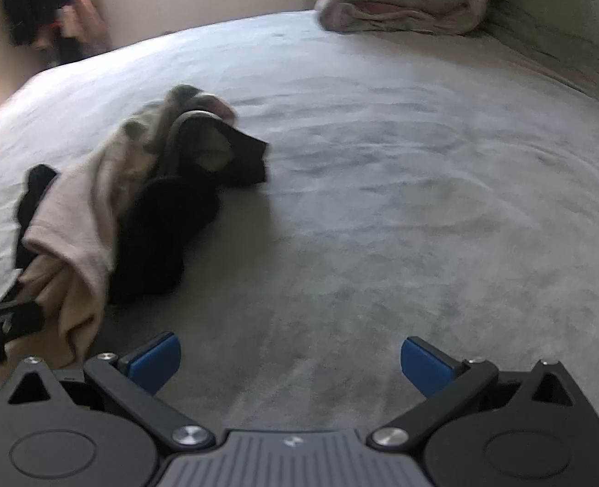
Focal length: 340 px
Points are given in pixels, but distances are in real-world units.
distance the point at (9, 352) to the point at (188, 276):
149 mm
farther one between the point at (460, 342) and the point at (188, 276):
the point at (188, 276)
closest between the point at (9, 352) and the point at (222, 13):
the point at (9, 352)
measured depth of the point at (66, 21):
1504 mm
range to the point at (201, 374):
179 mm
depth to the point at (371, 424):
152 mm
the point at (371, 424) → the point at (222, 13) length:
2439 mm
